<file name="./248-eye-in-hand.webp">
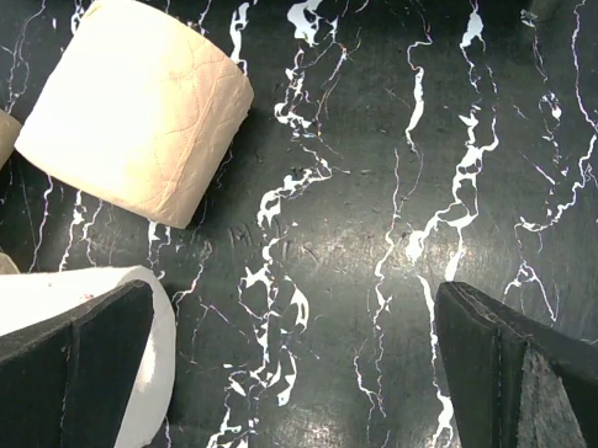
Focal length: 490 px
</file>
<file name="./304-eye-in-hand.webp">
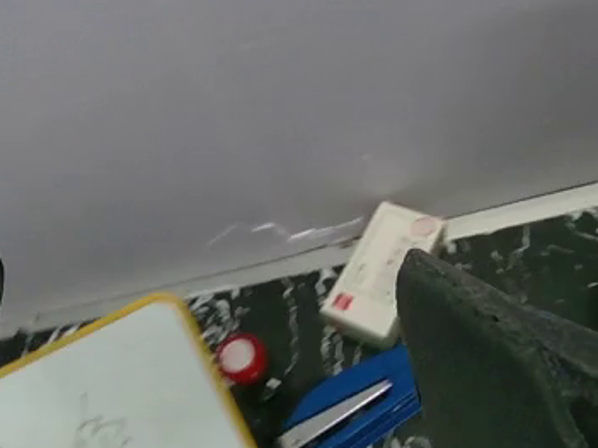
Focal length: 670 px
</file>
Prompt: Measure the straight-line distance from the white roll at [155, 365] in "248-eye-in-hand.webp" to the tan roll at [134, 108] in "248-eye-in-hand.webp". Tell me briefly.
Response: Somewhere around 6.5 inches.

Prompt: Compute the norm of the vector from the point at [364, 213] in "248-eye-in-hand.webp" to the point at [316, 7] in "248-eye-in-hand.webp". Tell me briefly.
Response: My estimate is 6.6 inches.

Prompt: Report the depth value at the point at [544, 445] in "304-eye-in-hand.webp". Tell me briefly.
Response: Around 3.6 inches.

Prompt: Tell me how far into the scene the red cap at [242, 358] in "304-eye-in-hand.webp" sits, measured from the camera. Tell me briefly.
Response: That's 20.5 inches.

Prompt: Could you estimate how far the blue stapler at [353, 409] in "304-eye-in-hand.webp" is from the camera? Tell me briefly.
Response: Looks like 19.9 inches.

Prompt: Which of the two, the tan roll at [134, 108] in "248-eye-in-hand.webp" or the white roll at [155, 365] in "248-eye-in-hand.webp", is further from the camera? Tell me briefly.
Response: The white roll, it's more distant.

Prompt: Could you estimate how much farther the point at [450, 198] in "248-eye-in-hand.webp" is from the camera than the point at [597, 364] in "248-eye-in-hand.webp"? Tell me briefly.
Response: Just about 9.8 inches.

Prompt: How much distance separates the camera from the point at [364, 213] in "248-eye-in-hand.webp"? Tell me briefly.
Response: I'd say 13.2 inches.

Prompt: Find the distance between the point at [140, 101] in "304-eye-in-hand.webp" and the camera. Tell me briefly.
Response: Roughly 17.2 inches.

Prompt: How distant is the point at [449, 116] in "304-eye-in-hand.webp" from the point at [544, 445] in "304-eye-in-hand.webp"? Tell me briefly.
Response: Close to 16.8 inches.

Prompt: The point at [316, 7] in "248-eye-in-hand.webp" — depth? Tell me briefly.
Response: The depth is 14.7 inches.

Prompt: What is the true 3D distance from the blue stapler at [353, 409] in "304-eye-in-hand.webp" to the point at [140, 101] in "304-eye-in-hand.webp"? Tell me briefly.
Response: It comes to 10.6 inches.

